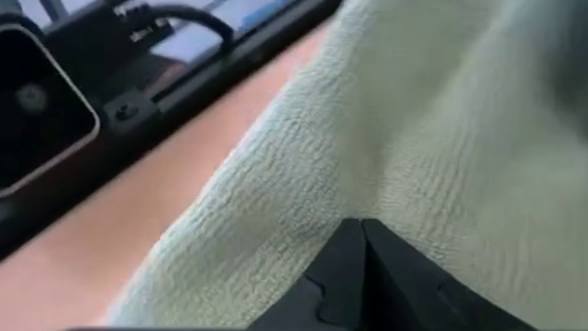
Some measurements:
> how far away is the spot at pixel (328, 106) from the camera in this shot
Around 12.3 centimeters.
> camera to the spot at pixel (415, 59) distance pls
I'd say 14.3 centimeters.
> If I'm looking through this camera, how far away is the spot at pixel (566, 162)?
Its depth is about 12.6 centimeters.
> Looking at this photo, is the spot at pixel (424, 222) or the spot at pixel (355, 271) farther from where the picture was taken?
The spot at pixel (424, 222) is further away.
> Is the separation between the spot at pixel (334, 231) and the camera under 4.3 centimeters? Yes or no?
no
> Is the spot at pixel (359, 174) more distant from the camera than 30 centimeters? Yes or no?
no
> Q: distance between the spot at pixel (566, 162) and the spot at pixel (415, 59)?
They're about 5.7 centimeters apart.
